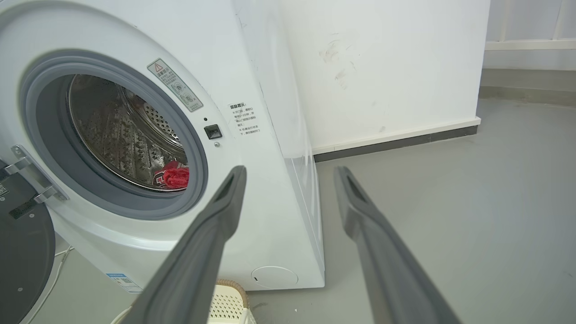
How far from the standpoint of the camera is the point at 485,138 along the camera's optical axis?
0.87 metres

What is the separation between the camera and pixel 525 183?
65.1cm

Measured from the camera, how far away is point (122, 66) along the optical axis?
30.0 cm

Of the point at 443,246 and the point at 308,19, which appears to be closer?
the point at 443,246

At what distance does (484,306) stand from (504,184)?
0.41m

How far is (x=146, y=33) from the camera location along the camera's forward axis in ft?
0.84

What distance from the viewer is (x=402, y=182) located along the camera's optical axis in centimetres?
80.6

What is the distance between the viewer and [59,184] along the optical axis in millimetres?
449

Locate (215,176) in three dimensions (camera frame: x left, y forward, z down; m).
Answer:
(0.131, 0.401, 0.026)

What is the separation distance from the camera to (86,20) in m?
0.27

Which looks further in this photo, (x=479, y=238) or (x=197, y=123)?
(x=479, y=238)

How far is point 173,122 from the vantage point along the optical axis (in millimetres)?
341

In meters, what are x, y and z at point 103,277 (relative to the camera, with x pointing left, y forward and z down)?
(0.682, 0.792, 0.426)

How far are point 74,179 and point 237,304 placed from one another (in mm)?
445

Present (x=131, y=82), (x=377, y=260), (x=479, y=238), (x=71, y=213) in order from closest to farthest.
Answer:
1. (x=377, y=260)
2. (x=131, y=82)
3. (x=71, y=213)
4. (x=479, y=238)

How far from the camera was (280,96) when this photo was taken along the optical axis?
1.326 feet

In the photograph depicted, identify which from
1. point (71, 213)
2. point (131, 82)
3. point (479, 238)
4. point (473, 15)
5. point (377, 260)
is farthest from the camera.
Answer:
point (473, 15)

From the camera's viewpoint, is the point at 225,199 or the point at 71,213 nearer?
the point at 225,199

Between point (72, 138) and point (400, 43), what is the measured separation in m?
0.97

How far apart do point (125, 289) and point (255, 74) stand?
0.78 meters

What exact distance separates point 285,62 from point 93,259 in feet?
2.37

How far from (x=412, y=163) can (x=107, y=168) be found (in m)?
0.99

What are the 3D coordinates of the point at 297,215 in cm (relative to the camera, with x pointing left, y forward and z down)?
(-1.7, 41.5, 9.8)
